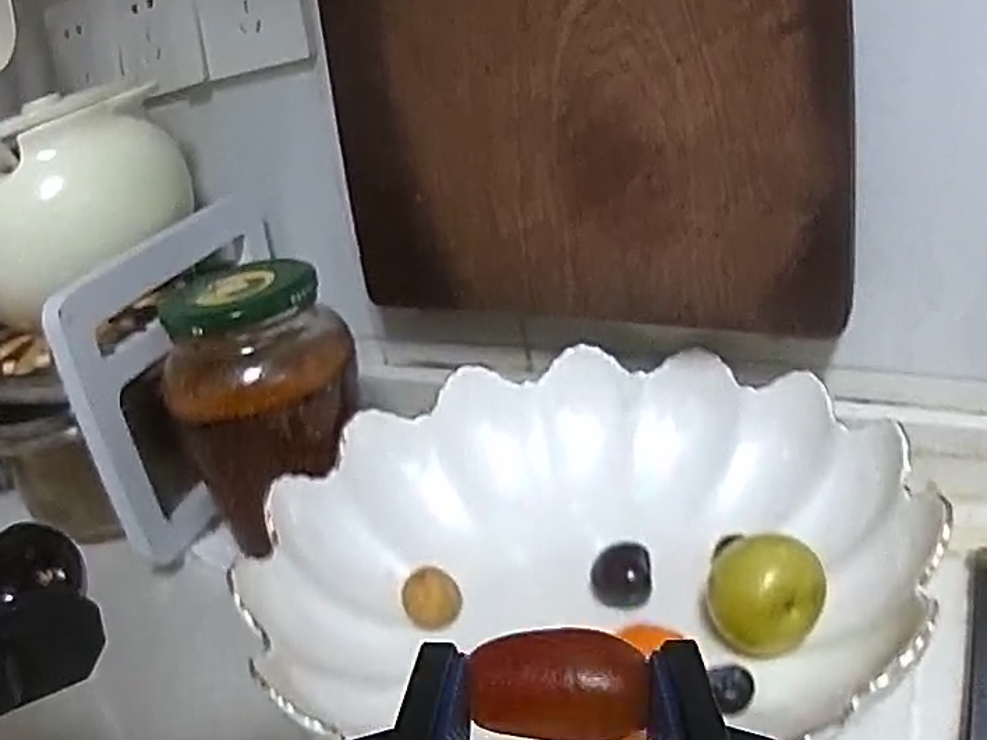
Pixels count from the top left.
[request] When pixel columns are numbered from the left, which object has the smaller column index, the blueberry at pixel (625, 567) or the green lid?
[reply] the green lid
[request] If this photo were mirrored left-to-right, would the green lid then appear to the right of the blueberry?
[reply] yes
